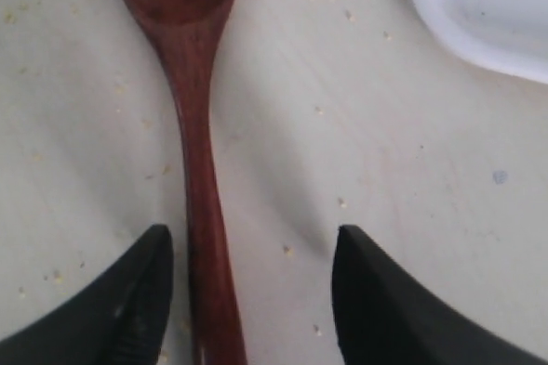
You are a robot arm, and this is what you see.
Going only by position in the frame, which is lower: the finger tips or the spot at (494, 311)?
In the frame, the spot at (494, 311) appears lower than the finger tips.

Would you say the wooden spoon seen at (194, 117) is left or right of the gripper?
Confirmed: left.

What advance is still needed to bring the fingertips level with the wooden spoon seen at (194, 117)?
Something like 2.9 cm.

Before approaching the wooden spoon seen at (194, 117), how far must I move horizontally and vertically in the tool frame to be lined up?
The gripper should go 1.8 cm to the left and 2.9 cm up.

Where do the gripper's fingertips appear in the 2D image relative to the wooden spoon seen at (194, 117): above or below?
The gripper's fingertips appear below the wooden spoon seen at (194, 117) in the 2D image.

